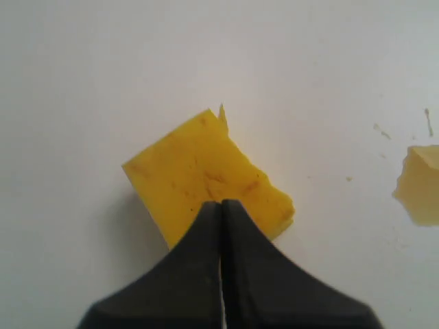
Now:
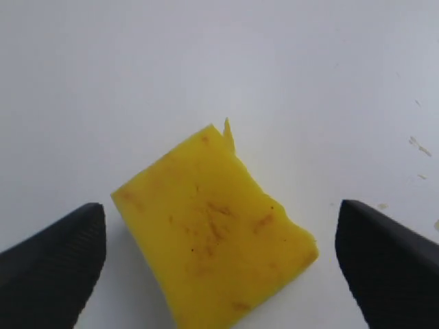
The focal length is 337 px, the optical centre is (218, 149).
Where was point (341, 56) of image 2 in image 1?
[319, 54]
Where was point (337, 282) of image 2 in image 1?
[310, 241]
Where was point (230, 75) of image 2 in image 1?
[223, 69]
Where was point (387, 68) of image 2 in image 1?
[357, 65]
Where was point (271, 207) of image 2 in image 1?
[257, 175]
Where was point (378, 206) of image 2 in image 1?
[346, 179]
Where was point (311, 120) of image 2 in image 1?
[292, 109]
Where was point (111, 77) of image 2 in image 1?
[116, 68]
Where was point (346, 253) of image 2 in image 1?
on the gripper
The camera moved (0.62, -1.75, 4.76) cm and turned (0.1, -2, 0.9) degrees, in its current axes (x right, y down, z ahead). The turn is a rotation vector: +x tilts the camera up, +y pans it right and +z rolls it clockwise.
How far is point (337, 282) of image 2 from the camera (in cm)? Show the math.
Match in image 1: (310, 241)
Lens distortion: small
Without the rotation = (310, 241) rotated by (-0.1, 2, -0.9) degrees = (324, 241)
Shift in y = 241 - 282 = -41 px
Pixels from centre = 241 - 149 = 92 px
Depth = (focal length * move down - pixels from centre * move ahead) / shift = (337 * (-1.75) - 92 * 4.76) / (-41) = (-589.75 - 437.92) / (-41) = -1027.67 / (-41) = 25.1 cm
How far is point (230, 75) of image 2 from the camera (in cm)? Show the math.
Match in image 1: (223, 69)
Lens distortion: small
Without the rotation = (223, 69) rotated by (-0.1, 2, -0.9) degrees = (234, 69)
Shift in y = 69 - 75 = -6 px, too small to triangulate
Depth ~ 34.5 cm
